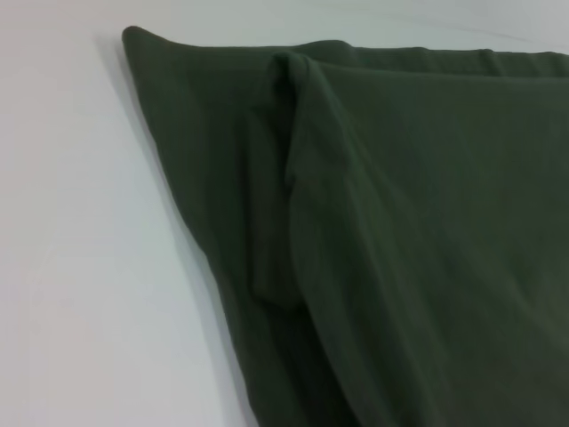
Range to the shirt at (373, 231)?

Approx. 25.1cm

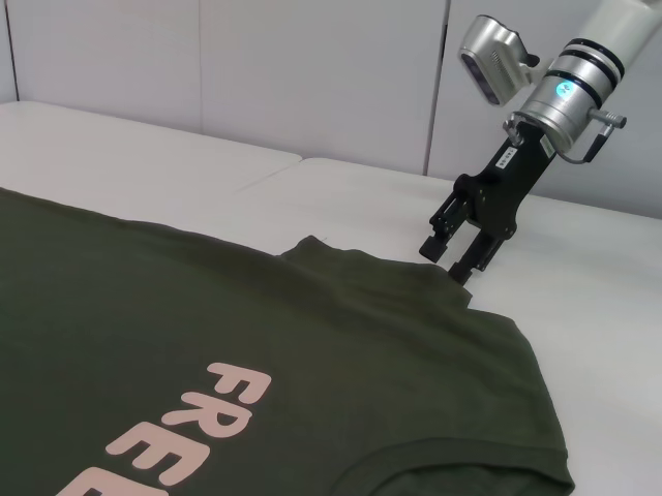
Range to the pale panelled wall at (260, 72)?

Approx. 93.7cm

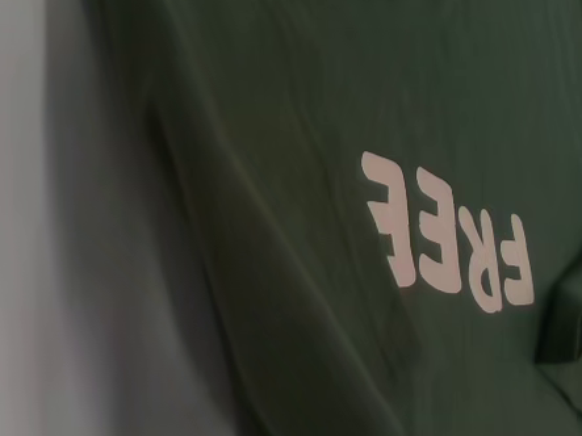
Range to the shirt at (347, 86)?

Approx. 31.8cm

